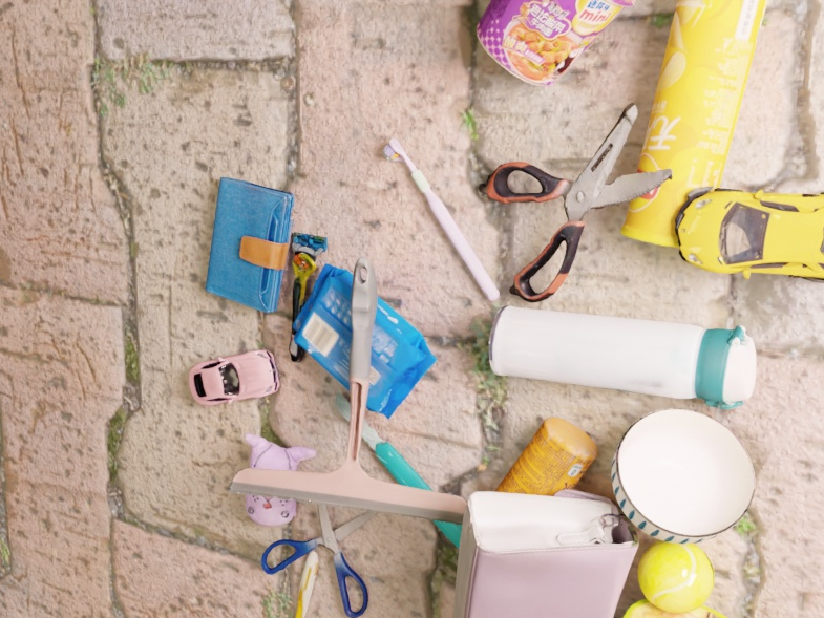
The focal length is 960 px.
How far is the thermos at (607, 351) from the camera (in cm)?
85.3
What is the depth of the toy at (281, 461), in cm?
109.3
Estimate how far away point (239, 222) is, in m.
1.038
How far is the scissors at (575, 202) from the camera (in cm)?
84.6
